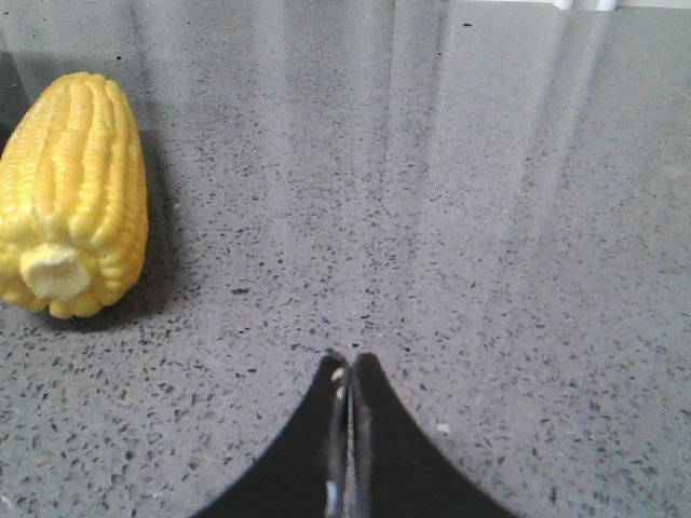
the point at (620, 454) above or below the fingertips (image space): Below.
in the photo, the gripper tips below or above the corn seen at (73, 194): Below.
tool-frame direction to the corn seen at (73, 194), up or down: Up.
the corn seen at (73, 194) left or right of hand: Left.
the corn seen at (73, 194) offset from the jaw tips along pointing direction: 0.064 meters.
